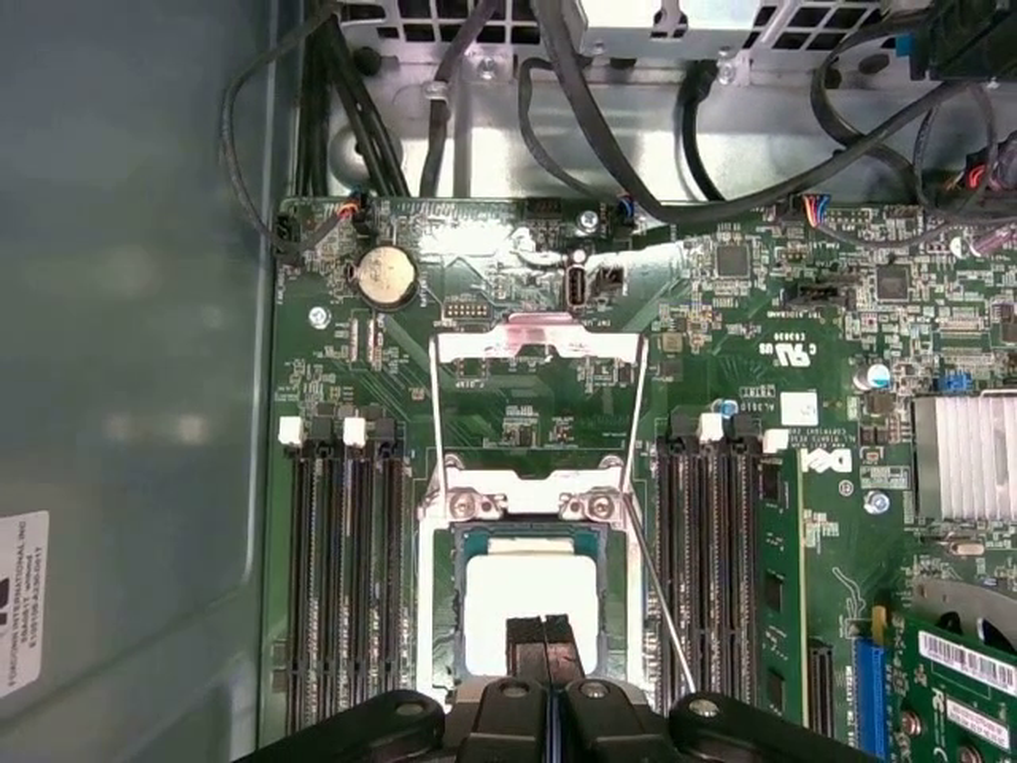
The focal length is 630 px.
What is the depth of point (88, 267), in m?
0.126
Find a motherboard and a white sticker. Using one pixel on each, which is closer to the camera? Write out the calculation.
Motherboard: at (528, 388), depth ≈ 22.0 cm
White sticker: at (26, 627), depth ≈ 10.9 cm
Depths: 10.9 < 22.0
Closer: white sticker
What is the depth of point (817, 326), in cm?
22.3
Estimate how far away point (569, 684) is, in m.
0.114
